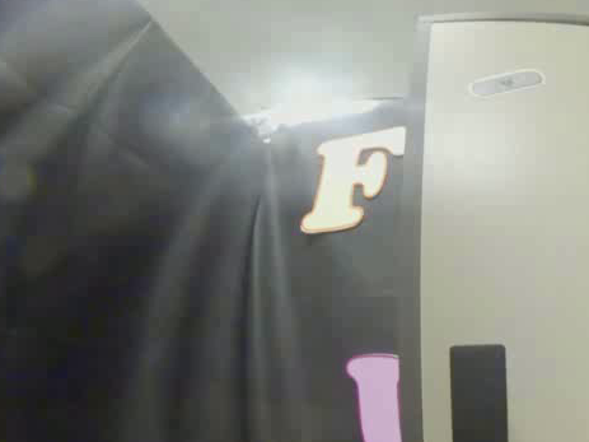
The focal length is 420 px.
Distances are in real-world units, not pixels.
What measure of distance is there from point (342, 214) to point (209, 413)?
61.2 centimetres

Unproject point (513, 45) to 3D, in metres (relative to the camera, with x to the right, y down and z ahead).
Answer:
(0.172, -0.201, 0.323)

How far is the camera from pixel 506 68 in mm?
311

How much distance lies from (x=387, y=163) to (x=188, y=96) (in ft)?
1.85

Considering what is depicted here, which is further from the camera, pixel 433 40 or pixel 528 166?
pixel 433 40

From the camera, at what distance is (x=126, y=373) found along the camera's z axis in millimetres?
654

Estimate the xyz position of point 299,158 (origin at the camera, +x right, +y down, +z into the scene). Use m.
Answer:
(0.004, -0.207, 1.232)

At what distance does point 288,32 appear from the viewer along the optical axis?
1.74 m

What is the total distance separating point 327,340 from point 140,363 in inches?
16.76

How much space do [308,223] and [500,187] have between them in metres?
0.83

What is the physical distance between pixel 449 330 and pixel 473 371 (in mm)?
33

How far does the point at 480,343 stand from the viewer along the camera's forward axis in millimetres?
220

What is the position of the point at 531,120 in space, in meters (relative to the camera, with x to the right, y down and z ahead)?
(0.166, -0.097, 0.275)

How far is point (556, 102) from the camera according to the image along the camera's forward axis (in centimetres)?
27.4

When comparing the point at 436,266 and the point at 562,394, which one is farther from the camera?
the point at 436,266

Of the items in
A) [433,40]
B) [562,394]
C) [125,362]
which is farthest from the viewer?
[125,362]

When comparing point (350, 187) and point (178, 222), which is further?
point (350, 187)

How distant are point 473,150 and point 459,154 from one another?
0.035 feet

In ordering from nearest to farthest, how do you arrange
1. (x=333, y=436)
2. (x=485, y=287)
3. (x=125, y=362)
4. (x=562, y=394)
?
(x=562, y=394)
(x=485, y=287)
(x=125, y=362)
(x=333, y=436)

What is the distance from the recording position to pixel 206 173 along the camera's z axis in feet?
3.32

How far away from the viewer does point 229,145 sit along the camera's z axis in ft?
3.70

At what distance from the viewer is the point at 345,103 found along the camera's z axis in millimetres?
1291

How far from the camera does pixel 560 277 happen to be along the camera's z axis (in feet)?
0.70
